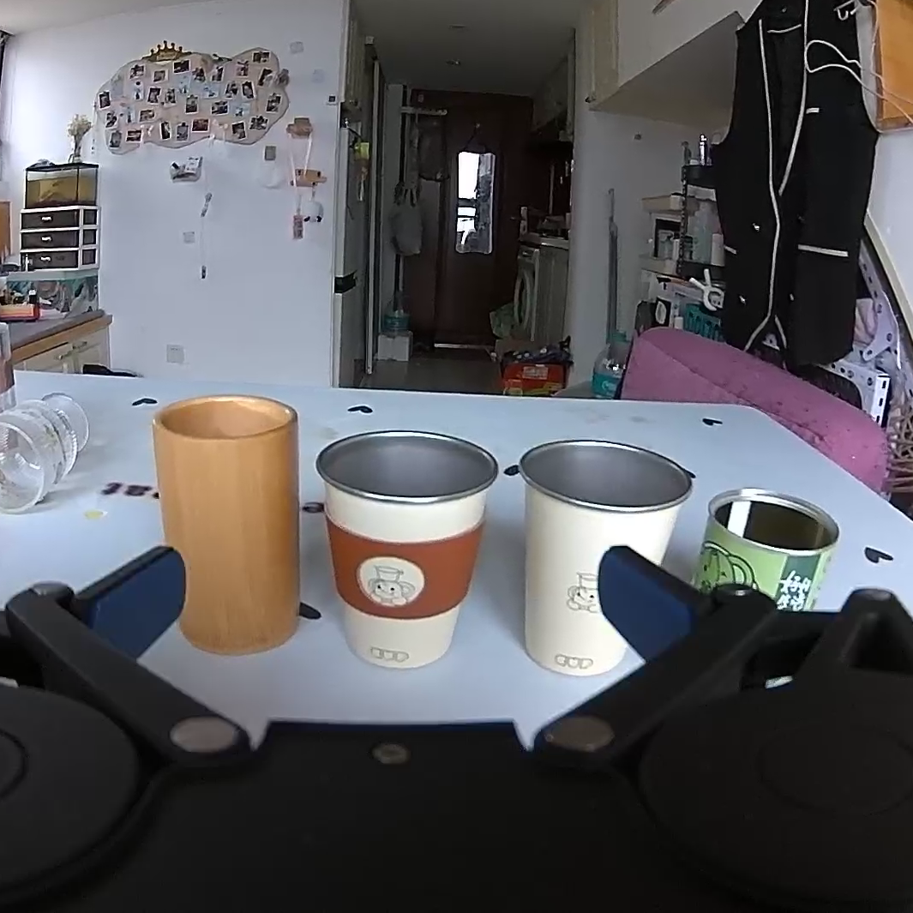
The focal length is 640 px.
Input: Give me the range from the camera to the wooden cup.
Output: Approximately 26.2 cm.
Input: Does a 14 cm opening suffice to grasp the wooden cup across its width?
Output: Yes.
